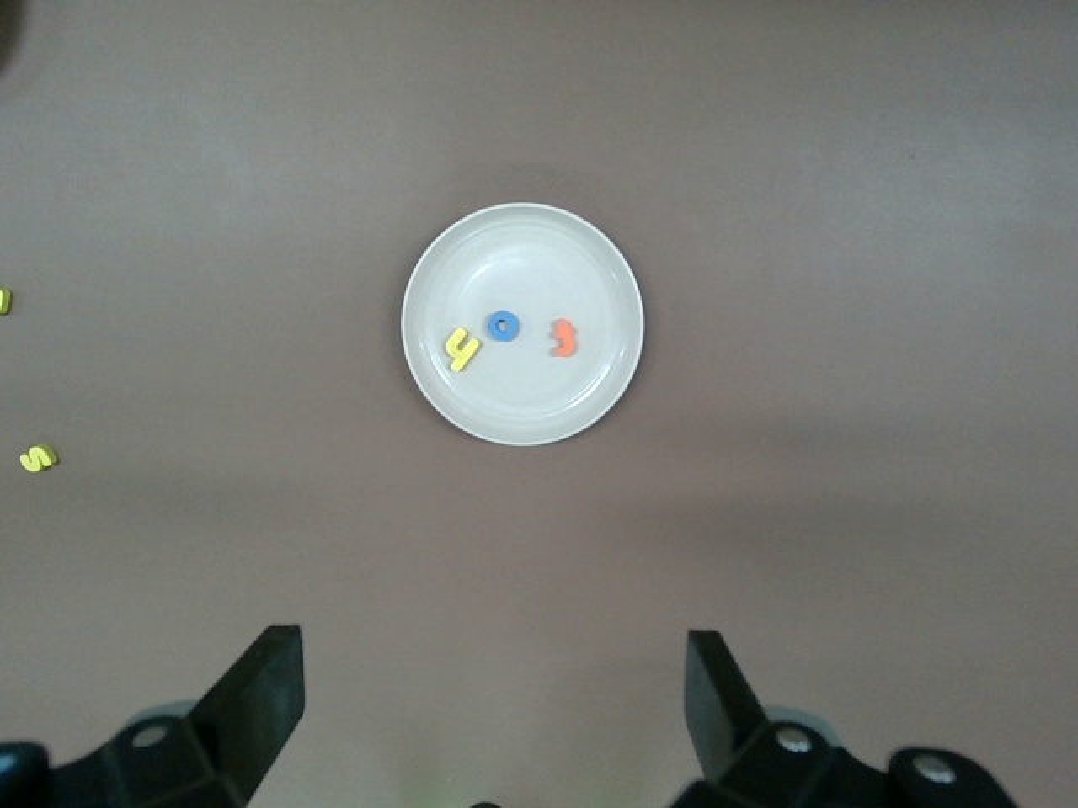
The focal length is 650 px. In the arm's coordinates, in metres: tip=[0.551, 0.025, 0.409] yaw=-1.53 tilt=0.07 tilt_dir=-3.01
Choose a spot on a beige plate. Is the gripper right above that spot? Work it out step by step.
Beige plate: pixel (524, 411)
Spot straight below the gripper: (522, 390)
Offset right in the image ≈ 0.000 m
Offset up in the image ≈ -0.019 m
Image right, in the arm's axes = (cos(yaw), sin(yaw)) = (cos(-1.53), sin(-1.53)) = (0.041, -0.999)
Image up, in the arm's axes = (-sin(yaw), cos(yaw)) = (0.999, 0.041)
Move = offset right × image right + offset up × image up = 0.000 × (0.041, -0.999) + (-0.019) × (0.999, 0.041) = (-0.019, -0.001) m
New position = tip + move = (0.551, 0.025) + (-0.019, -0.001) = (0.532, 0.024) m
Length of the move = √((-0.019)² + (-0.001)²) = 0.019 m
Lined up (within 0.02 m)? 0.019 < 0.02, so yes
